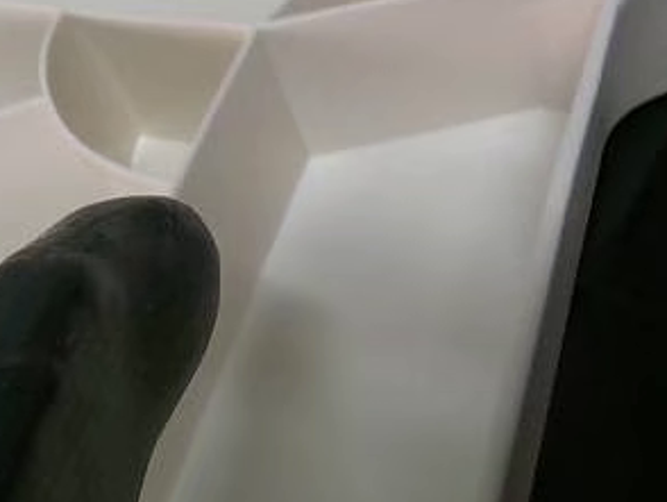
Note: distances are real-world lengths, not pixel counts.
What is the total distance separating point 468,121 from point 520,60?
0.016 metres

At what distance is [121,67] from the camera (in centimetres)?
16.6

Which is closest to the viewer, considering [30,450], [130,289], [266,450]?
[30,450]

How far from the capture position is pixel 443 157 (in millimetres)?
157

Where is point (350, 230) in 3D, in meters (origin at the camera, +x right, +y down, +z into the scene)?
(0.003, -0.004, 0.156)

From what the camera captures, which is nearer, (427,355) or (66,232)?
(66,232)

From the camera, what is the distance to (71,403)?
68mm

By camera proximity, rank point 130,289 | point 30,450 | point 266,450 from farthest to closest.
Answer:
point 266,450, point 130,289, point 30,450

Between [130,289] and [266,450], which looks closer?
[130,289]

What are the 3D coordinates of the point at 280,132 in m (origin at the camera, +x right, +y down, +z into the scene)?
(-0.009, -0.020, 0.159)

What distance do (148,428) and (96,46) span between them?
9.6 centimetres

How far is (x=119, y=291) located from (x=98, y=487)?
1.6 centimetres

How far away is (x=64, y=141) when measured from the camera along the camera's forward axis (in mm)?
154

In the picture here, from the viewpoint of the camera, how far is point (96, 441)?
74mm

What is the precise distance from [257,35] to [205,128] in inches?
0.90

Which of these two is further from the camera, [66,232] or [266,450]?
[266,450]

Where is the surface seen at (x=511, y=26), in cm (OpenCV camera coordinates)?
(2.8, -3.6, 14.3)

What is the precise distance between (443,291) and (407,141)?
3.1 cm

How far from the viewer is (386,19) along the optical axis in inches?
5.80

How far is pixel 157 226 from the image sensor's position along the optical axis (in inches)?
3.70

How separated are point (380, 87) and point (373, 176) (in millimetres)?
15

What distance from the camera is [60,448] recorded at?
0.067 metres

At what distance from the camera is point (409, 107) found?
15.9 cm
